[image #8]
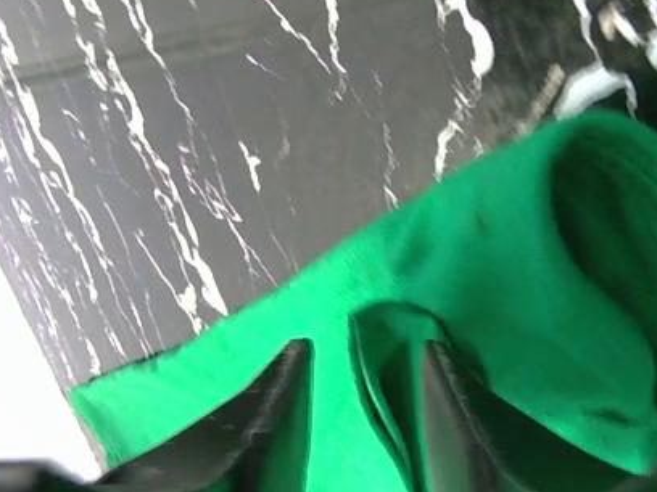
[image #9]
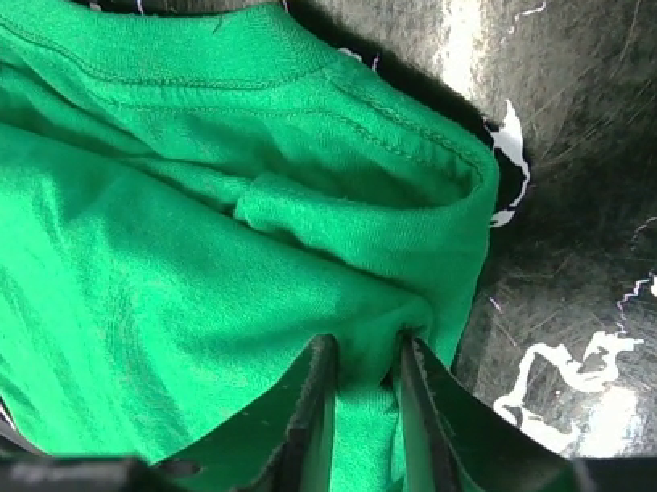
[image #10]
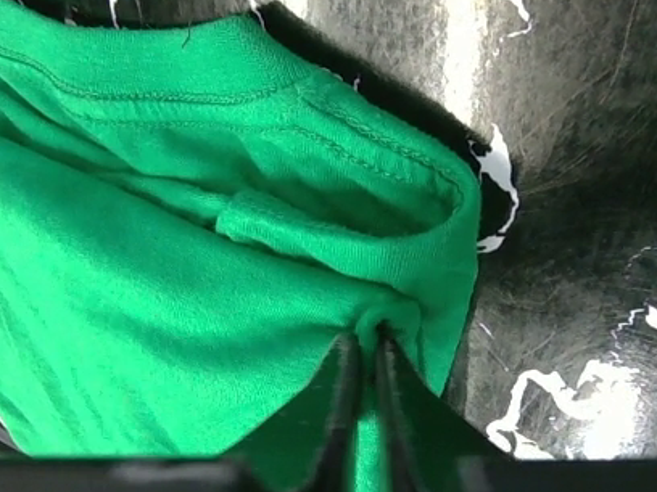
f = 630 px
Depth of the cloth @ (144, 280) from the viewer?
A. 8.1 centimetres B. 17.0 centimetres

B. 17.0 centimetres

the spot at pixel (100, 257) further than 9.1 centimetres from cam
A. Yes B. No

A. Yes

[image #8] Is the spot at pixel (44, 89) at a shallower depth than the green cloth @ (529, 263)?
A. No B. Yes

A. No

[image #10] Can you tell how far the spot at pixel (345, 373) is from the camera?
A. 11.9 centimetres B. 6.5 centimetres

A. 11.9 centimetres

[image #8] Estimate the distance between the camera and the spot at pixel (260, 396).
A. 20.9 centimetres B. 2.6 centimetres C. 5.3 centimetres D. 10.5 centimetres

D. 10.5 centimetres

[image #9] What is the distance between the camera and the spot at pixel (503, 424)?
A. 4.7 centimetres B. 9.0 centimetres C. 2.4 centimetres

B. 9.0 centimetres

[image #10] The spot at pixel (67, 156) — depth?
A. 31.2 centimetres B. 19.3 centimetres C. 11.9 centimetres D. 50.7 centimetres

B. 19.3 centimetres

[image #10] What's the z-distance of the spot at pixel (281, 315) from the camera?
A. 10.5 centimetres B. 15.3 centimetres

B. 15.3 centimetres

